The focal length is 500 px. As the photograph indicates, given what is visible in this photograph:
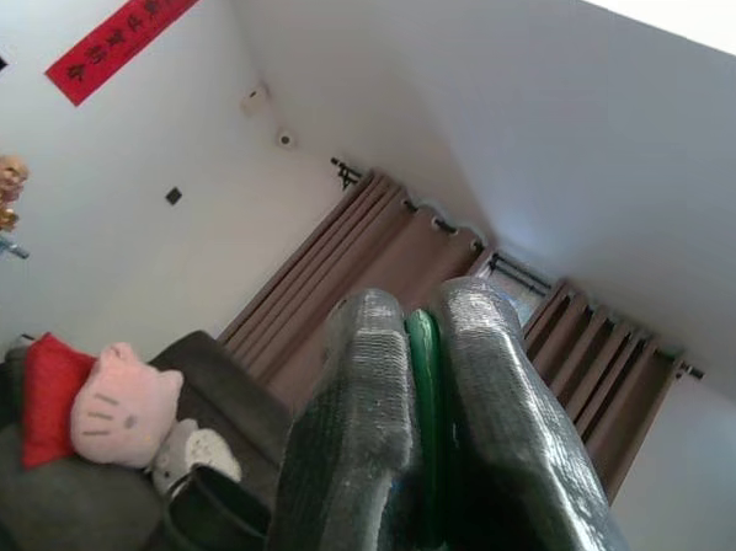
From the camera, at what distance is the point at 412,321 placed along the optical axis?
7.7 cm

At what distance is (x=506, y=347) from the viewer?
69mm

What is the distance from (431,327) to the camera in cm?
7.6

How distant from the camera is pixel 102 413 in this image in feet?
4.24

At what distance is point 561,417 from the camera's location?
0.06 metres

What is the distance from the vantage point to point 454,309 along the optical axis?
0.248 ft
